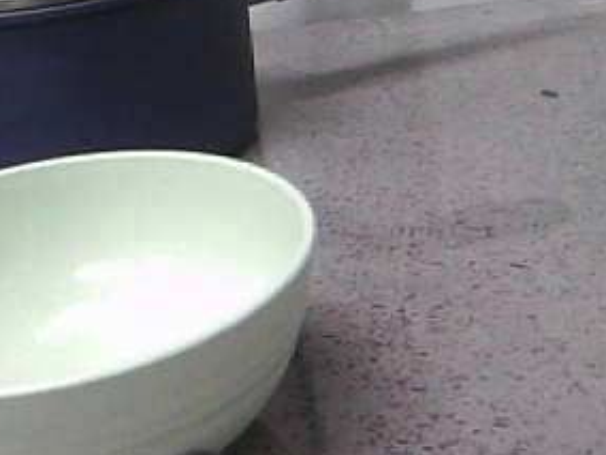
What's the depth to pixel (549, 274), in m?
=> 0.342 meters.
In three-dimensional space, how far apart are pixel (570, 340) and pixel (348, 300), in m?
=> 0.067 meters.
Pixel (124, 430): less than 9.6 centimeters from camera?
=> No.
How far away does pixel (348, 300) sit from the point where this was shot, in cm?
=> 33.6 centimeters.
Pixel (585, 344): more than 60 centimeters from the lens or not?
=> No.
